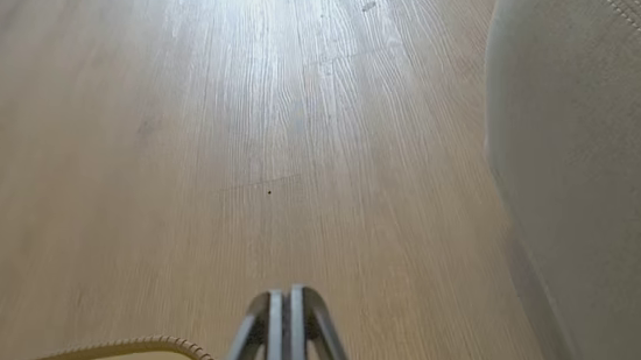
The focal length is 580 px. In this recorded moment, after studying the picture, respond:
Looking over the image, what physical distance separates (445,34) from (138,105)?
569 mm

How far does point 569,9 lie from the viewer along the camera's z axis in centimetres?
37.5

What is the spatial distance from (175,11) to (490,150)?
3.330 ft

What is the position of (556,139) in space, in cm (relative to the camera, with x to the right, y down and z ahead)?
(15.3, -2.6, 38.9)

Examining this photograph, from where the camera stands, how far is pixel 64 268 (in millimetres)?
771

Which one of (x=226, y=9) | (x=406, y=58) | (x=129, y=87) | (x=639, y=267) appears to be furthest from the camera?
(x=226, y=9)

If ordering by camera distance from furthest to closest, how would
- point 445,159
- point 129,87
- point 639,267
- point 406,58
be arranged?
point 129,87 > point 406,58 > point 445,159 > point 639,267

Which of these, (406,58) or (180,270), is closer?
(180,270)

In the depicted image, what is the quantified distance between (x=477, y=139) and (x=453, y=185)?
0.310ft

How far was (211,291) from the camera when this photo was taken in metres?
0.684

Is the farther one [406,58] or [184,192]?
[406,58]

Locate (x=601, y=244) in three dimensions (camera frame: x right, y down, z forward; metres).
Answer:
(0.164, 0.038, 0.346)

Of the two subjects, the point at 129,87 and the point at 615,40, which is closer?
the point at 615,40

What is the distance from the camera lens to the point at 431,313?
0.601 meters

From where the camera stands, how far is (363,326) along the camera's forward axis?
1.987 feet

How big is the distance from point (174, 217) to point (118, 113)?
0.353 metres

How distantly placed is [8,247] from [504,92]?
0.733 meters

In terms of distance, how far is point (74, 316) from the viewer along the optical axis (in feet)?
2.296

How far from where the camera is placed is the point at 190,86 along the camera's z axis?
107.5 cm

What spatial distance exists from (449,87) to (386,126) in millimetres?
123

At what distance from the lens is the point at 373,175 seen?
78.4cm

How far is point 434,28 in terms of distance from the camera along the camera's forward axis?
104.0 centimetres

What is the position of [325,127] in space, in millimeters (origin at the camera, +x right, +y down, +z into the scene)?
(7, -79, 892)
